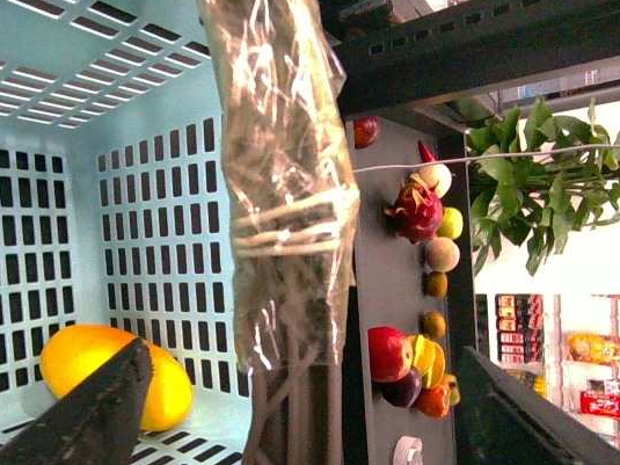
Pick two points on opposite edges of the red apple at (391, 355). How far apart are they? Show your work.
Real span ≈ 9.4 cm
Endpoints: (391, 327), (391, 380)
Span in the image = 380 - 327 = 53 px
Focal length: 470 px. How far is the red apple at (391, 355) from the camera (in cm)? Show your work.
Distance from the camera = focal length * real span / span in the image = 470 * 9.4 / 53 = 83.4 cm
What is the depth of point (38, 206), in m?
0.345
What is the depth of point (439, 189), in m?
1.038
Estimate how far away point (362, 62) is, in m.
0.558
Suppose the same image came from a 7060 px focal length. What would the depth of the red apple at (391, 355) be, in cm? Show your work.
Distance from the camera = focal length * real span / span in the image = 7060 * 9.4 / 53 = 1252.2 cm
